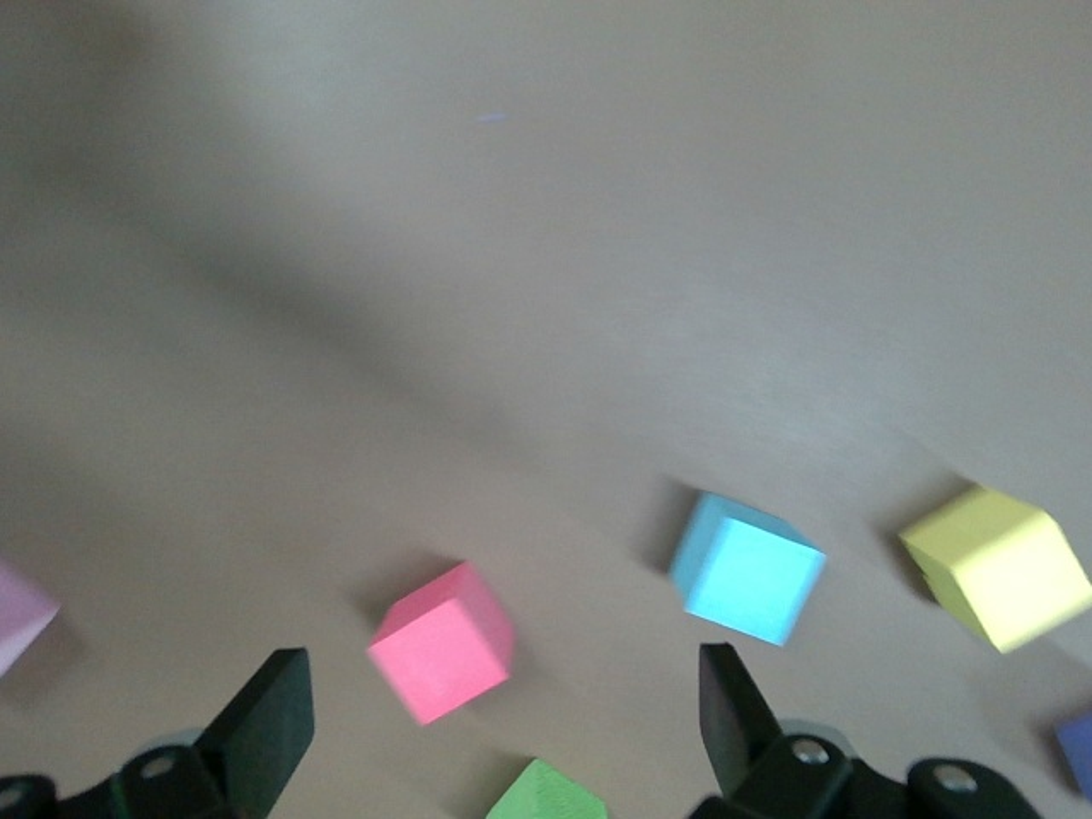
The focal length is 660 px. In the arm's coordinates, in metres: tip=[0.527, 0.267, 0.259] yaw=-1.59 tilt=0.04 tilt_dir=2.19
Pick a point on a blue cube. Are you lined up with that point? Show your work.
Blue cube: pixel (744, 570)
Spot straight below the gripper: (541, 449)
Offset right in the image ≈ 0.115 m
Offset up in the image ≈ -0.058 m
Image right, in the arm's axes = (cos(yaw), sin(yaw)) = (cos(-1.59), sin(-1.59)) = (-0.019, -1.000)
Image up, in the arm's axes = (-sin(yaw), cos(yaw)) = (1.000, -0.019)
Move = offset right · image right + offset up · image up = 0.115 · (-0.019, -1.000) + (-0.058) · (1.000, -0.019) = (-0.060, -0.114) m
Target = tip + move = (0.527, 0.267) + (-0.060, -0.114) = (0.467, 0.153) m
Length of the move = √((-0.060)² + (-0.114)²) = 0.129 m
Lined up (within 0.02 m)? 0.129 ≥ 0.02, so no
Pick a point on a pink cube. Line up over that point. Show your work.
Pink cube: pixel (441, 644)
Spot straight below the gripper: (541, 449)
Offset right in the image ≈ -0.057 m
Offset up in the image ≈ -0.102 m
Image right, in the arm's axes = (cos(yaw), sin(yaw)) = (cos(-1.59), sin(-1.59)) = (-0.019, -1.000)
Image up, in the arm's axes = (-sin(yaw), cos(yaw)) = (1.000, -0.019)
Move = offset right · image right + offset up · image up = -0.057 · (-0.019, -1.000) + (-0.102) · (1.000, -0.019) = (-0.101, 0.059) m
Target = tip + move = (0.527, 0.267) + (-0.101, 0.059) = (0.426, 0.326) m
Length of the move = √((-0.101)² + 0.059²) = 0.117 m
Already lined up (within 0.02 m)? 0.117 ≥ 0.02, so no
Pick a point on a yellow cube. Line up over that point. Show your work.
Yellow cube: pixel (999, 563)
Spot straight below the gripper: (541, 449)
Offset right in the image ≈ 0.260 m
Offset up in the image ≈ -0.056 m
Image right, in the arm's axes = (cos(yaw), sin(yaw)) = (cos(-1.59), sin(-1.59)) = (-0.019, -1.000)
Image up, in the arm's axes = (-sin(yaw), cos(yaw)) = (1.000, -0.019)
Move = offset right · image right + offset up · image up = 0.260 · (-0.019, -1.000) + (-0.056) · (1.000, -0.019) = (-0.061, -0.259) m
Target = tip + move = (0.527, 0.267) + (-0.061, -0.259) = (0.466, 0.008) m
Length of the move = √((-0.061)² + (-0.259)²) = 0.266 m
Already lined up (within 0.02 m)? 0.266 ≥ 0.02, so no
